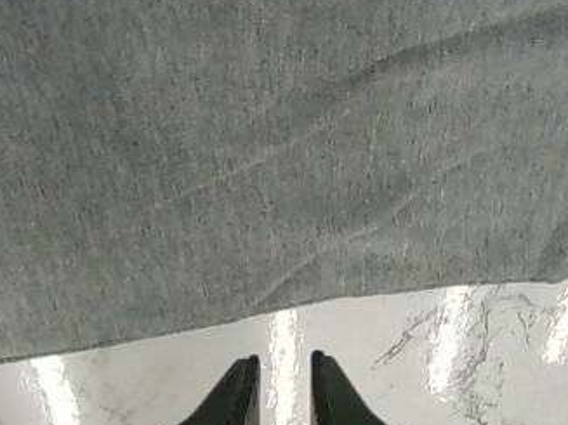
> From the camera, how far is point (207, 236), in cm?
18.3
> I need the actual distance from point (304, 33) to point (207, 236), not the on-screen one. (in cm)
5.8
> Is point (304, 33) in front of point (205, 366), as seen from the camera? Reply YES or NO.
YES
> Where along the depth axis is point (112, 148), counting from the camera, in cm?
16.1
> Depth reading at point (289, 44), in cm?
16.0
